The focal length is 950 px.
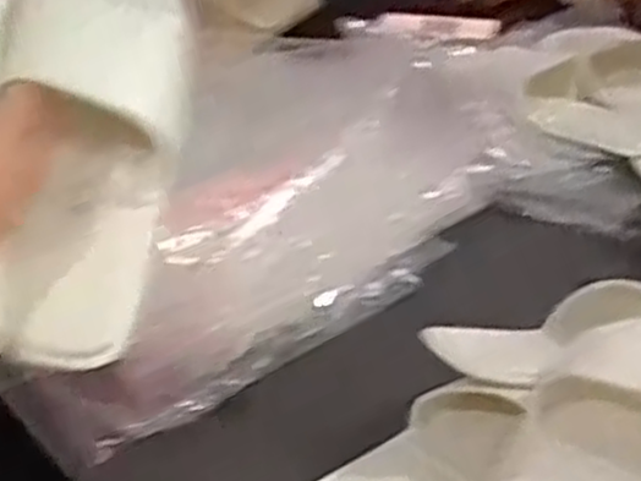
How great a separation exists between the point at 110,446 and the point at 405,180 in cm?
34.4

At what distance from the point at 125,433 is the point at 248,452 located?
10.7cm

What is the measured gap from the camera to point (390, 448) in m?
0.701

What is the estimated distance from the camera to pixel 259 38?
113.2 centimetres

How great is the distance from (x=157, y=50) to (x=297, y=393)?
311mm

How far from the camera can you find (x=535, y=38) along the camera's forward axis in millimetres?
1276

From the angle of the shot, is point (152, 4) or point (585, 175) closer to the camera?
point (152, 4)

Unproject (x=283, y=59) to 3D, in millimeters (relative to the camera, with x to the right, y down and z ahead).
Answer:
(-45, -203, 1104)

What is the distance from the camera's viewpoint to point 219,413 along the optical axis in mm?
772

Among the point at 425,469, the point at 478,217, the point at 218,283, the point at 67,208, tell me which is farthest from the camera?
the point at 478,217

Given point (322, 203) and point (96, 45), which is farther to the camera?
point (322, 203)

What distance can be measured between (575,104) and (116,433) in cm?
67.2

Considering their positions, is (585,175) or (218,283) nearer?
(218,283)

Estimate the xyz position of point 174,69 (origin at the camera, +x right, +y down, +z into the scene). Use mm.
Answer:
(-88, -102, 572)

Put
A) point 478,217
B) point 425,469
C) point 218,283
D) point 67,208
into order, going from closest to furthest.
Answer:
point 67,208 → point 425,469 → point 218,283 → point 478,217

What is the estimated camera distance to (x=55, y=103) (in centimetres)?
51.7

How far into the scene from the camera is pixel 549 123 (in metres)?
1.139

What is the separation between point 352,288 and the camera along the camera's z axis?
80.2 centimetres

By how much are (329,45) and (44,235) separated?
62.4 centimetres

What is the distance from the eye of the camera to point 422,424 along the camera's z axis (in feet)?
2.331

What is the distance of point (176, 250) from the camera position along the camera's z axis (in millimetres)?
726

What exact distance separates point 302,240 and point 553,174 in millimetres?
362

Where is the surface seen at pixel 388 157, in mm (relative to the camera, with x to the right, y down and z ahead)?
(57, -72, 866)
